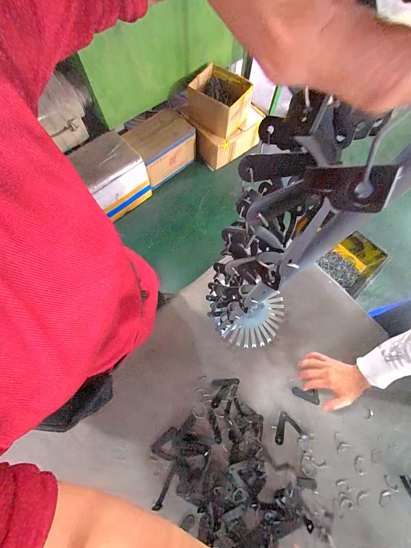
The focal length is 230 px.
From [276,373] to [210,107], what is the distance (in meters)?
1.42

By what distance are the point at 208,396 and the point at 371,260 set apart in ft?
2.59

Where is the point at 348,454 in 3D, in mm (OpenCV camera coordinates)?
(361, 457, 584)

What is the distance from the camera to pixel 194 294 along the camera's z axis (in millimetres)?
719

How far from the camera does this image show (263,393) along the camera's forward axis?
61.9 cm

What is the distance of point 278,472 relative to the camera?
56.0 cm

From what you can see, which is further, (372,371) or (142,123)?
(142,123)

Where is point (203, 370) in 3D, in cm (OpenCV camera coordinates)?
(-0.5, 26.5, 63.3)

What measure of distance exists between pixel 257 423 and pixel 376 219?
5.133 ft

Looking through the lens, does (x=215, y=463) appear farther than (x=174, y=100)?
No

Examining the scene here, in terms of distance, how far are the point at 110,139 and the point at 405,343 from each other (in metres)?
1.50

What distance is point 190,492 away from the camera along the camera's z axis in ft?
1.77

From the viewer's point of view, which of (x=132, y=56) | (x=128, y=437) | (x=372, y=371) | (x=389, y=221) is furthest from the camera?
(x=389, y=221)

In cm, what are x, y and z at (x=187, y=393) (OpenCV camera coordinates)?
(-4.7, 31.8, 61.7)

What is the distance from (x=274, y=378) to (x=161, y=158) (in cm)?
132.2

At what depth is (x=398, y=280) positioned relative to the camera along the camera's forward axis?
1.41m

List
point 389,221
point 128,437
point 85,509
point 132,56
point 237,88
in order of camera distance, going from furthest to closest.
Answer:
point 389,221, point 237,88, point 132,56, point 128,437, point 85,509

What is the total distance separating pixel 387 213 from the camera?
148.3 centimetres

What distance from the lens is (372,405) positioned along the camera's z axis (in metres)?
0.61

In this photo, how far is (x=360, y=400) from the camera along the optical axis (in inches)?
24.13

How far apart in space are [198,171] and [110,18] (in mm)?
1440

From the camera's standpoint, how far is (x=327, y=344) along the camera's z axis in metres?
0.68
